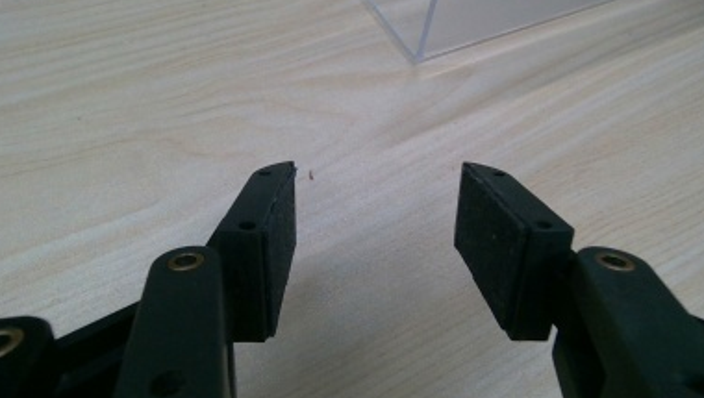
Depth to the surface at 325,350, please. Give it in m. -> 0.112 m
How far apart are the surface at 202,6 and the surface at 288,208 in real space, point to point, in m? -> 0.128 m
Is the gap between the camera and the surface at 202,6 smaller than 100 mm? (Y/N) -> N
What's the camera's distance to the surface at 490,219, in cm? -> 8.5 cm
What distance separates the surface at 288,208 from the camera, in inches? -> 3.8 in
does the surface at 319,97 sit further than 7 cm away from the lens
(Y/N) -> Y
